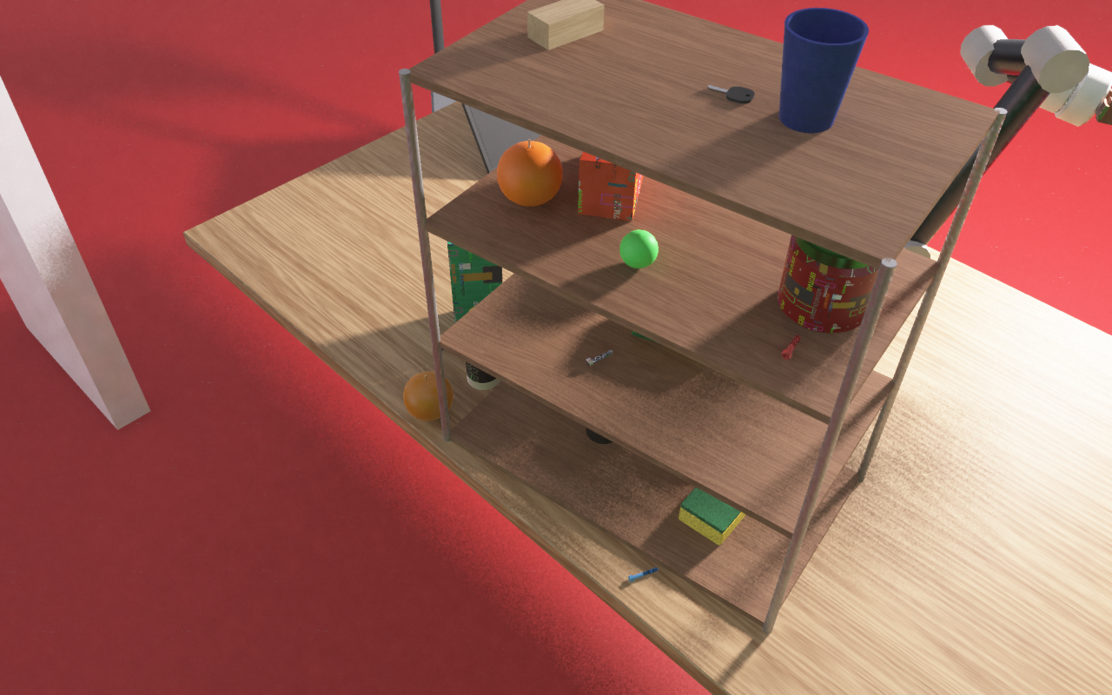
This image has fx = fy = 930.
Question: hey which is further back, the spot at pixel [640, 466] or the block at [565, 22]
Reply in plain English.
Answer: The more distant is the spot at pixel [640, 466].

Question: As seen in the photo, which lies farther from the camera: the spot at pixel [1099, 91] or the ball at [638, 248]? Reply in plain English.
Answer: The more distant is the spot at pixel [1099, 91].

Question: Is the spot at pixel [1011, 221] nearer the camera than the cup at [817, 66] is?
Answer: no

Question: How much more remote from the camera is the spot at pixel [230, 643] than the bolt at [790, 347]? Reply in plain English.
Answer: 0.93 metres behind.

